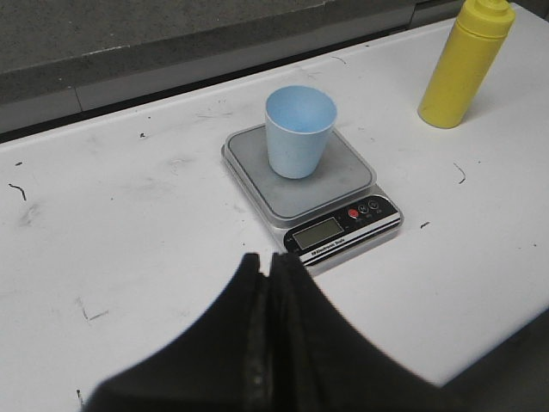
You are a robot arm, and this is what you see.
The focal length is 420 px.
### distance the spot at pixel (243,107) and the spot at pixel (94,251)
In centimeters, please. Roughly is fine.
28cm

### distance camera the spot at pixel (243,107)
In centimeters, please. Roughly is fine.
60cm

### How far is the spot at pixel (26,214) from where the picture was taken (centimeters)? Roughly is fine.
47cm

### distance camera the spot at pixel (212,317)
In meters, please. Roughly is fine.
0.08m

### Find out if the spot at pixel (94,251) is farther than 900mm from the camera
no

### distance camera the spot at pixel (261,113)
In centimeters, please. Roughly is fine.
60cm

